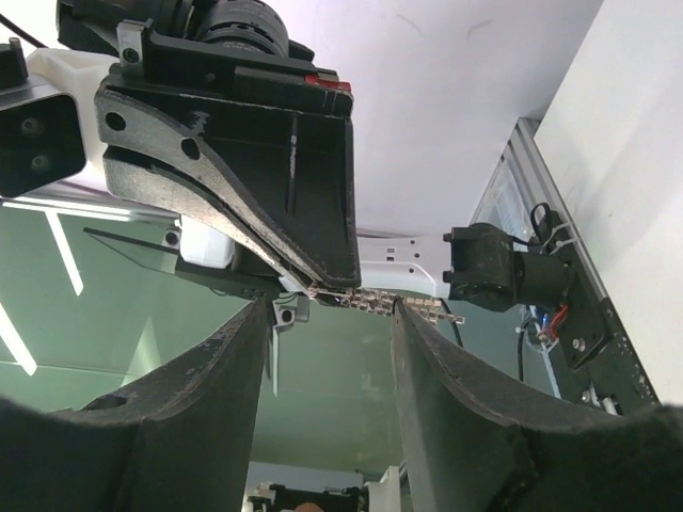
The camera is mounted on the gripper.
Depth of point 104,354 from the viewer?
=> It's 159.6 centimetres away.
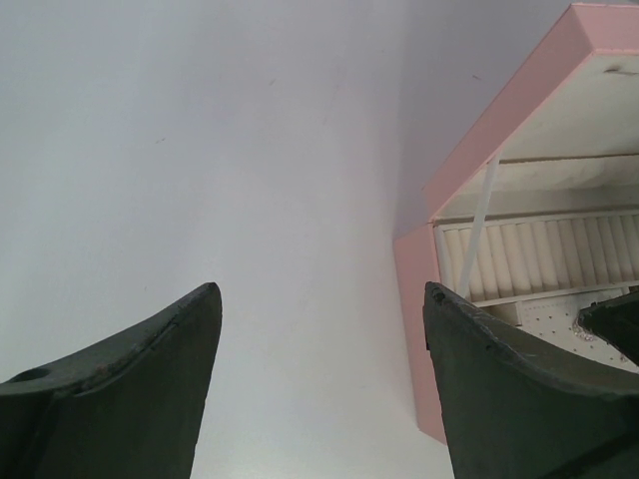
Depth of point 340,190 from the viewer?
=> It's 40.3 centimetres away.
